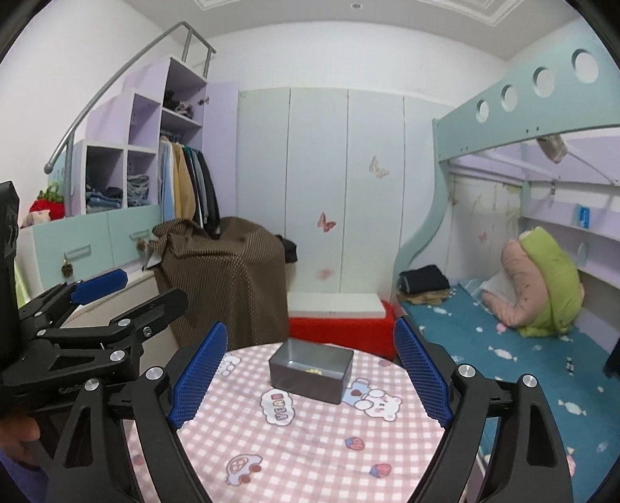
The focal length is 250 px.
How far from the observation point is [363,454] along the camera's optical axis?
270 millimetres

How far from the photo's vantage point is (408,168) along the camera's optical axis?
1.54 meters

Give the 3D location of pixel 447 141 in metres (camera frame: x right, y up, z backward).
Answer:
(0.886, 0.717, -1.299)

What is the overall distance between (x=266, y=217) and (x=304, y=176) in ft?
1.25

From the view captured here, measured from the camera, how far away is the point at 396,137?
1.50m

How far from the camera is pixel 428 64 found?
135.4 centimetres

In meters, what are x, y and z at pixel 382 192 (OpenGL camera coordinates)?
(0.492, 0.401, -1.596)

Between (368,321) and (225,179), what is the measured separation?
4.345ft

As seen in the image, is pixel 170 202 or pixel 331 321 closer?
pixel 170 202

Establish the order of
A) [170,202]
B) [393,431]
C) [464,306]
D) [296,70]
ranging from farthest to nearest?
[296,70], [464,306], [170,202], [393,431]

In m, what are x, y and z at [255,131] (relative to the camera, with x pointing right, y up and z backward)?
(-0.376, 0.850, -1.555)

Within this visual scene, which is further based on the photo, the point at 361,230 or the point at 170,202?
the point at 361,230

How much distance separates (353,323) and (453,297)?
74.3 cm

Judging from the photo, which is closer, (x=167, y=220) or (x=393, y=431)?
(x=393, y=431)

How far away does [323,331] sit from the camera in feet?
4.69

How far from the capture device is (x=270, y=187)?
1638mm

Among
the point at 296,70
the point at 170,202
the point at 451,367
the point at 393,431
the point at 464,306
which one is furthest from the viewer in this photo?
the point at 296,70

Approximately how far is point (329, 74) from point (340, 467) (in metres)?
2.00

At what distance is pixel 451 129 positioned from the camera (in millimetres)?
1202

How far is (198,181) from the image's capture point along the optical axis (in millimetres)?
1351

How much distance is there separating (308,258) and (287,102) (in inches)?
44.59

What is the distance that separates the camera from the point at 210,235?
4.885 ft

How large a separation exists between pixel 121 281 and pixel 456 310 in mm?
1583
